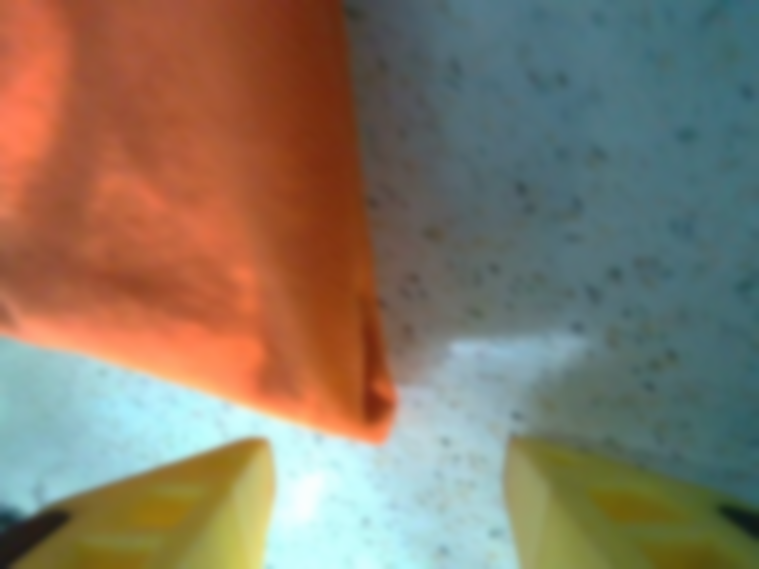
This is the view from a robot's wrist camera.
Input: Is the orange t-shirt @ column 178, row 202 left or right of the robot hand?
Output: left
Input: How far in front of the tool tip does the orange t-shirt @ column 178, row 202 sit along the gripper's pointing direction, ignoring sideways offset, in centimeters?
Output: approx. 3.6cm
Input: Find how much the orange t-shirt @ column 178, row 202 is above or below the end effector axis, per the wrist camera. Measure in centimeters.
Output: up: 4.3cm
